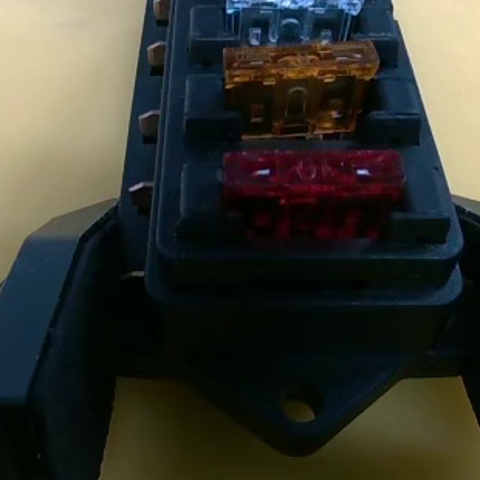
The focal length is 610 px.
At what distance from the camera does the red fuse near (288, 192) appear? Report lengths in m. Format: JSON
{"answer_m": 0.067}

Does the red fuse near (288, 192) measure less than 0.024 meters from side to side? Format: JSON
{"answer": true}

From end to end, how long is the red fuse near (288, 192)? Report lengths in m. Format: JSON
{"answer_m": 0.020}

